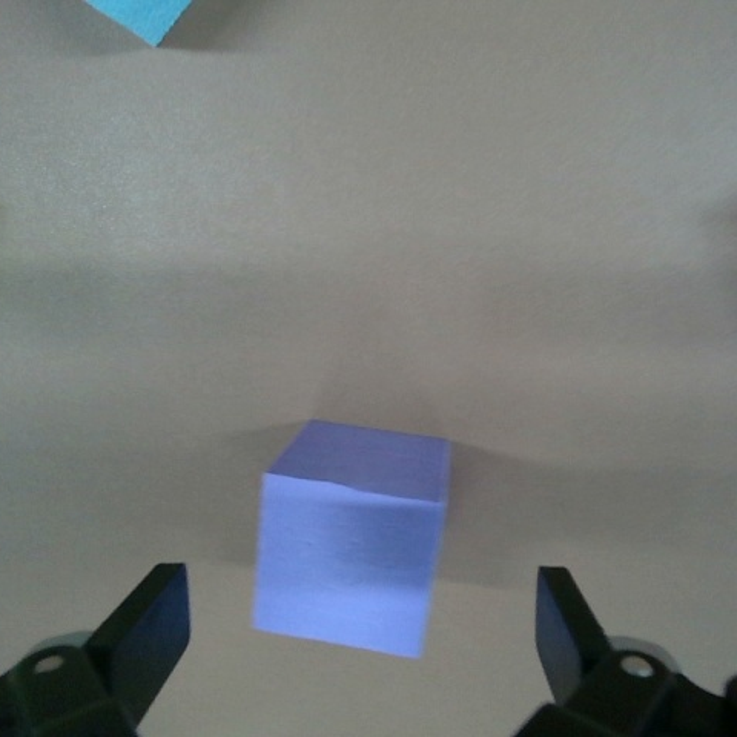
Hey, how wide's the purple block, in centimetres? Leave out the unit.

6.0

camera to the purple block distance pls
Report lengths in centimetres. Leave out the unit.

19.5

